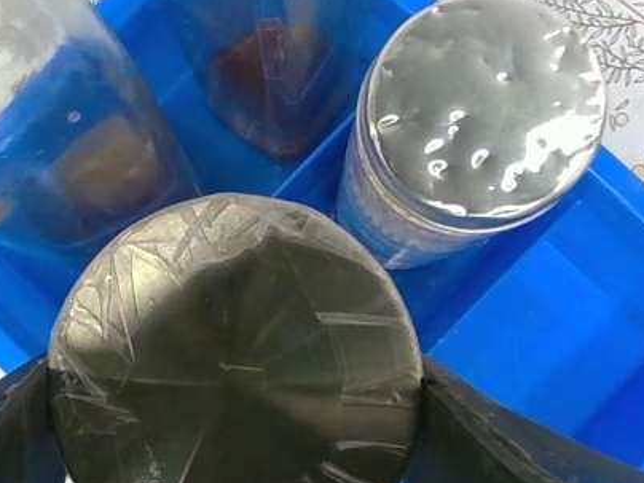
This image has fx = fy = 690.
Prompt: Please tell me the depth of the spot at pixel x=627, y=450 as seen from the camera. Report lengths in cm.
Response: 27.8 cm.

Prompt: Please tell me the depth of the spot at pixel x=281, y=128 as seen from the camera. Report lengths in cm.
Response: 27.5 cm.

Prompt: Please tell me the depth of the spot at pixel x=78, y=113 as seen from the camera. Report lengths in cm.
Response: 13.9 cm.

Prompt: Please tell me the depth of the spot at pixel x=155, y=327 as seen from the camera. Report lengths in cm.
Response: 11.8 cm.

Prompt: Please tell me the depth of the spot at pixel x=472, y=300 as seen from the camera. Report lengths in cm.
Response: 28.0 cm.

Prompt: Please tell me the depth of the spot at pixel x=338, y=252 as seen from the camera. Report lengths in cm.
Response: 12.2 cm.

